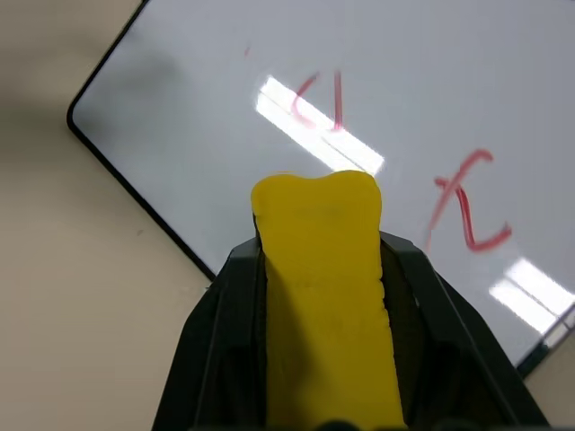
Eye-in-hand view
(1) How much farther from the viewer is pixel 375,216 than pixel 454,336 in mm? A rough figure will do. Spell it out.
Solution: Twenty-six millimetres.
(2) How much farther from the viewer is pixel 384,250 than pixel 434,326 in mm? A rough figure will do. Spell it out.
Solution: Twenty-four millimetres.
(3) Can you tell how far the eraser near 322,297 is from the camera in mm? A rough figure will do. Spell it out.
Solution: Seventy-nine millimetres.
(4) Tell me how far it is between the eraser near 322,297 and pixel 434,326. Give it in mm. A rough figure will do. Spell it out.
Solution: Twenty-four millimetres.
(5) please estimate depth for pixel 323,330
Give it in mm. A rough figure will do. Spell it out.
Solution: Seventy-six millimetres.
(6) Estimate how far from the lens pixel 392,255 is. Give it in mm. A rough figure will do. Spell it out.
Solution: Eighty-three millimetres.
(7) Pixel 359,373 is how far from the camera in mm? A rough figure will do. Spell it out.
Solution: Seventy-three millimetres.
